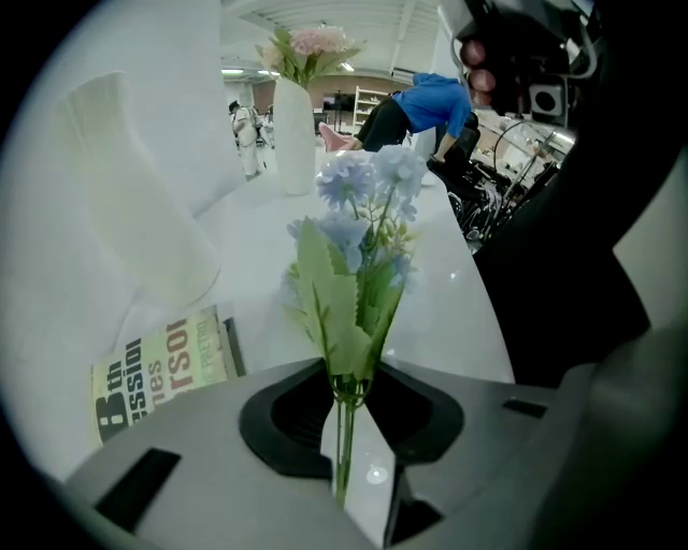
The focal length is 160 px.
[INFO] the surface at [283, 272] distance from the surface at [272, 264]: 2.1 cm.
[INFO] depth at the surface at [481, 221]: 116.2 cm.
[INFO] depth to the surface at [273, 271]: 19.3 cm.
